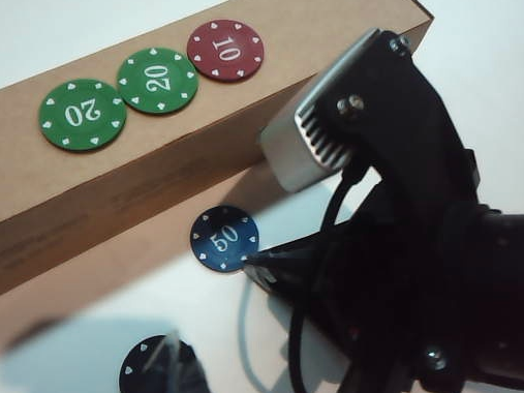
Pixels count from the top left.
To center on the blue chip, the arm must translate right.
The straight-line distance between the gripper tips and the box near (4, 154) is 15cm.
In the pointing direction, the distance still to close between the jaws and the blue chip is 15cm.
